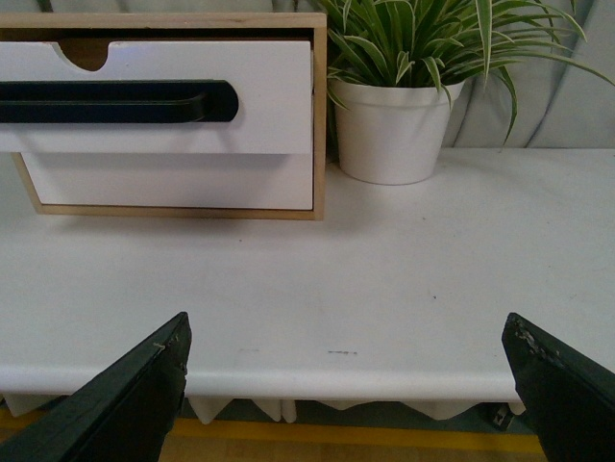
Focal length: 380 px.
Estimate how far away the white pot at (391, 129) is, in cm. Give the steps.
Physical size ≈ 14.1 cm
Opposite edges: (337, 131), (442, 138)
Apparent size = √((442 - 337)² + (138 - 131)²) = 105 px
Distance = focal length × physical size / apparent size = 380 × 14.1 / 105 = 51.0 cm
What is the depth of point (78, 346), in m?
0.287
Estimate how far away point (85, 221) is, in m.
0.445
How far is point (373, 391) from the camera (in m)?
0.259
